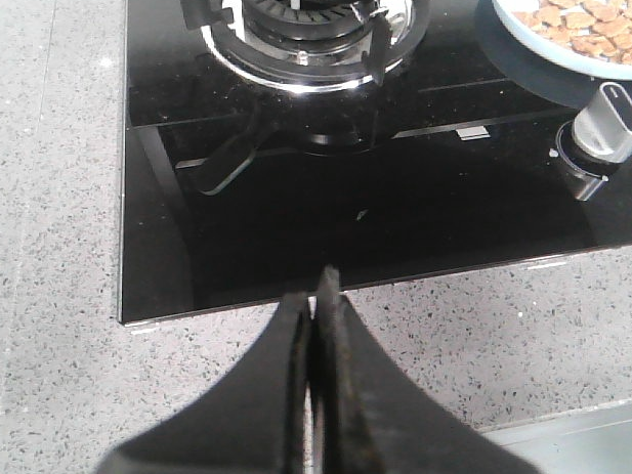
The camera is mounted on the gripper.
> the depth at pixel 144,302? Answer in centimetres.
28.8 cm
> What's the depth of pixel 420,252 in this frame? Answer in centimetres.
30.3 cm
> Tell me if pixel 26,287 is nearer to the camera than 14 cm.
no
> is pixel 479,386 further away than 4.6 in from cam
yes
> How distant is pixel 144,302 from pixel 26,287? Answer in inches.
2.8 in
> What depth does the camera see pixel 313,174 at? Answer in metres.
0.331 m
